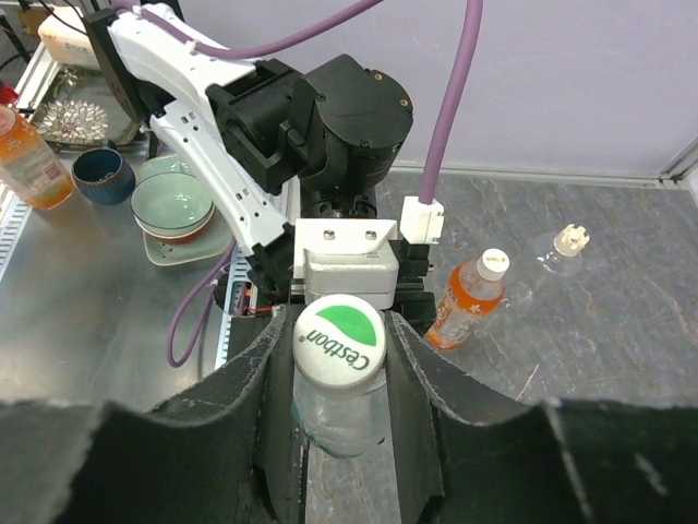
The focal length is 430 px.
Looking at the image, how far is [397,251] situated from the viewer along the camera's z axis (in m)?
0.209

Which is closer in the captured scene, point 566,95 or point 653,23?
point 653,23

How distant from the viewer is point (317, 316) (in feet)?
0.446

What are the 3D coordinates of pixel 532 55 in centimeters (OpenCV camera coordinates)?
(28.7, -32.1, 65.3)

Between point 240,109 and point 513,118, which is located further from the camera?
point 513,118

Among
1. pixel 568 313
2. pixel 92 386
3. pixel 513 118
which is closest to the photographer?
pixel 92 386

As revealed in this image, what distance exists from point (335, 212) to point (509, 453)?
245mm

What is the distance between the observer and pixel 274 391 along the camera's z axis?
0.093m

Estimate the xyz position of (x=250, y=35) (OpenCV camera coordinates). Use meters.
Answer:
(-0.144, -0.337, 0.627)

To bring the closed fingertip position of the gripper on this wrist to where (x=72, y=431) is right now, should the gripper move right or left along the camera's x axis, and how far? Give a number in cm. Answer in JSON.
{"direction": "left", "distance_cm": 1.9}

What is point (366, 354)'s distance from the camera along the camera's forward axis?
13.1 cm

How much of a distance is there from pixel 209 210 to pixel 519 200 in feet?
1.767

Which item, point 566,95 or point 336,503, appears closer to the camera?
point 336,503

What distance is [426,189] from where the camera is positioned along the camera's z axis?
0.193m

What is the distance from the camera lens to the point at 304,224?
20.7 centimetres

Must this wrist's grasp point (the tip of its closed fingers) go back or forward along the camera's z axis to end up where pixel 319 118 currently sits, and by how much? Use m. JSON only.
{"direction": "forward", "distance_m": 0.090}

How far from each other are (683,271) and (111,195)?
0.968 m

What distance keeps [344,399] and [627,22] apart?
73.2 cm

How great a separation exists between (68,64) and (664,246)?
1.184 meters

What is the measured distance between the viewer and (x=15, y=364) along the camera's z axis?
22.81 inches

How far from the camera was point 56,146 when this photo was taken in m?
0.752

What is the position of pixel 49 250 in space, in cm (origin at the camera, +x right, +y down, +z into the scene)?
(-46.7, -2.0, 66.3)

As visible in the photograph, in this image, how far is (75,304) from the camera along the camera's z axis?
0.625 meters

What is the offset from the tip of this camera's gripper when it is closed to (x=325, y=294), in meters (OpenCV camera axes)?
(-0.008, -0.007, 0.043)

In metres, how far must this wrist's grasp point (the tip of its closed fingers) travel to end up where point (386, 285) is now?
0.049

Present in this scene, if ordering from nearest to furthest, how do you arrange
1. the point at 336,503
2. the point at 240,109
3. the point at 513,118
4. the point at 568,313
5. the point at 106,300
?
the point at 240,109 < the point at 336,503 < the point at 106,300 < the point at 568,313 < the point at 513,118

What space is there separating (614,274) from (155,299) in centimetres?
74.2
